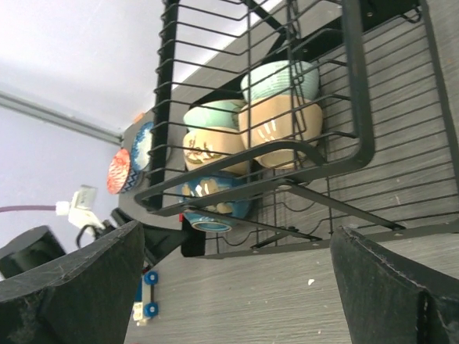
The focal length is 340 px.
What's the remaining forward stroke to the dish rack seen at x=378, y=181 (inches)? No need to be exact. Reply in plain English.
Ignoring sideways offset, the dish rack seen at x=378, y=181 is ahead of the fingertips along the tool axis by 8 inches.
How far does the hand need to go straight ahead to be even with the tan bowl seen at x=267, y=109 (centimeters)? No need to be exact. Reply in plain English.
For the fingertips to be even with the tan bowl seen at x=267, y=109, the arm must advance 28 centimeters.
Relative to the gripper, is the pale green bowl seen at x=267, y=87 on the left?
No.
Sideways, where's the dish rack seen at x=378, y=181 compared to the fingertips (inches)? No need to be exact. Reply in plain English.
The lateral shift required before the jaws line up with the dish rack seen at x=378, y=181 is 7 inches to the right.
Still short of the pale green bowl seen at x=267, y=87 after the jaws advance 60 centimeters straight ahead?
No.
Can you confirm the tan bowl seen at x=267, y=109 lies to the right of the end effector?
Yes.
